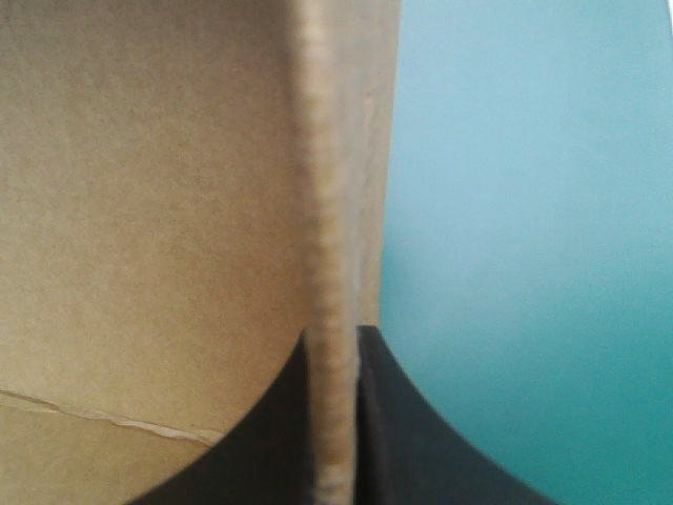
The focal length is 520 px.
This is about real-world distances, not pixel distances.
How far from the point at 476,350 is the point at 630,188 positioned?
11.4 cm

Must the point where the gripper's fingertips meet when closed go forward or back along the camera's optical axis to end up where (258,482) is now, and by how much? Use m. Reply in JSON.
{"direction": "back", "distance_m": 0.060}

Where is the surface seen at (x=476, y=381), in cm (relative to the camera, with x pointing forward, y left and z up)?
(27.0, -7.3, -7.9)

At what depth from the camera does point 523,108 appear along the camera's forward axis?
0.266 metres

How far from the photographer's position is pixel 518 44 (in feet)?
0.868

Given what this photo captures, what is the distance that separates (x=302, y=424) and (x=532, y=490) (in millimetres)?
33

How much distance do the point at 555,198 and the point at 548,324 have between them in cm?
6.5

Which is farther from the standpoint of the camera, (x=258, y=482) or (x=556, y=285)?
(x=556, y=285)

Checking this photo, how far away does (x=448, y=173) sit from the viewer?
10.55 inches

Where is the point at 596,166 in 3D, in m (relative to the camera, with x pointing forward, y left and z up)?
(0.267, -0.133, 0.031)

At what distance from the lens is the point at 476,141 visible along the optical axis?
26.7cm

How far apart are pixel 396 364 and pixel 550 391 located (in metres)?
0.204

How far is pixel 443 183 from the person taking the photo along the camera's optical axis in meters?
0.268

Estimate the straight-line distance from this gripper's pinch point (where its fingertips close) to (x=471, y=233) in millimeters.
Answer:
165

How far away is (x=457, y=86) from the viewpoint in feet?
0.873

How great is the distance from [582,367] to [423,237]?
0.344 ft

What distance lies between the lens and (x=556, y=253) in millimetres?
269

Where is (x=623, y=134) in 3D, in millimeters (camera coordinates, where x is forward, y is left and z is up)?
(266, -146, 48)

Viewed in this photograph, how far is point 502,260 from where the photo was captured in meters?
0.269

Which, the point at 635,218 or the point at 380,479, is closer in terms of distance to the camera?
the point at 380,479

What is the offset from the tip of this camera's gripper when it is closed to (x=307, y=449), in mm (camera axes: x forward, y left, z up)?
(-50, 5, 2)

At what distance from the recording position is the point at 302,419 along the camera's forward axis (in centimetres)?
8.0

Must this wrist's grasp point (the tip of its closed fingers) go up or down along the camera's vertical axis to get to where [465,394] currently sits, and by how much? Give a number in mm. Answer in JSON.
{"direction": "down", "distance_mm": 54}

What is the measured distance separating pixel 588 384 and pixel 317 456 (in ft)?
0.795
